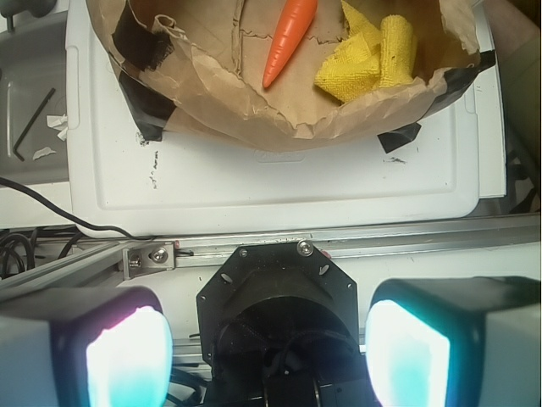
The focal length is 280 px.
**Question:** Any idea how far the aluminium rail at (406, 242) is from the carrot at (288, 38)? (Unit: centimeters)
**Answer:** 23.3 centimeters

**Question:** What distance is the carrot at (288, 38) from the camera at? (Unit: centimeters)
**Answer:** 25.3 centimeters

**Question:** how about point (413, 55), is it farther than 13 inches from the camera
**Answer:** no

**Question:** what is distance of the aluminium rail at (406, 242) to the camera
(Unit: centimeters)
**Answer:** 28.6 centimeters

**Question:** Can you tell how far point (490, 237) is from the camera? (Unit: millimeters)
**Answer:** 288 millimeters

